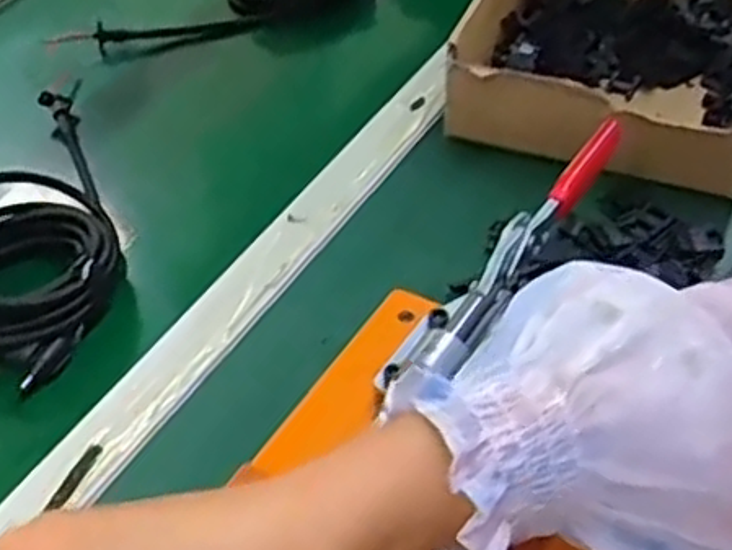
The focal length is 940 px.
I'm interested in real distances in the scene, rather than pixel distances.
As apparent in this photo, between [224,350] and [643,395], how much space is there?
0.978 feet

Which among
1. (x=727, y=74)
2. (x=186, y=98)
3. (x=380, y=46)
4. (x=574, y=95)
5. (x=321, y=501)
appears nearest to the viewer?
(x=321, y=501)

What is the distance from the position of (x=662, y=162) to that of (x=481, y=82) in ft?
0.414

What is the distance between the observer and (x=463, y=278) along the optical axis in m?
0.598

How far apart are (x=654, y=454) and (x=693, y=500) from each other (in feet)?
0.072

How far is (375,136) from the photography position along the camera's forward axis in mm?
672

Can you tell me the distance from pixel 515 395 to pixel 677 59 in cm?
50.2

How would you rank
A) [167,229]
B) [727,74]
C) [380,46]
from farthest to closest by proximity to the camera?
[167,229] → [380,46] → [727,74]

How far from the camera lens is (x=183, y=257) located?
133.8 centimetres

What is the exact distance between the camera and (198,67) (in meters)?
1.136

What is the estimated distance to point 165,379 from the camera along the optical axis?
0.520 meters

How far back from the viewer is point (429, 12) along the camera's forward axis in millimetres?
939

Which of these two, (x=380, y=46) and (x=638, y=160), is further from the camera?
(x=380, y=46)

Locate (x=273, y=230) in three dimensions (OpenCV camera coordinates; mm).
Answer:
(-62, -28, 626)

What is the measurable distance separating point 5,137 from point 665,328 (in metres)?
1.054

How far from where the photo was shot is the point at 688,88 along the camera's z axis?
0.716 meters

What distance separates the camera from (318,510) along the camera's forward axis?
271 mm

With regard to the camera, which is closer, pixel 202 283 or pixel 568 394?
pixel 568 394

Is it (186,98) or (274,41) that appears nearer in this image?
(274,41)

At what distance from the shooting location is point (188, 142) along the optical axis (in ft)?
3.999

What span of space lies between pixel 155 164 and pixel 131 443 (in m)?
0.808

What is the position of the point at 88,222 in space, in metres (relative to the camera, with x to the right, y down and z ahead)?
(-0.176, -0.033, 0.591)

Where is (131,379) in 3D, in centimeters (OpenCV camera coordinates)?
(-13.1, 5.8, 51.1)
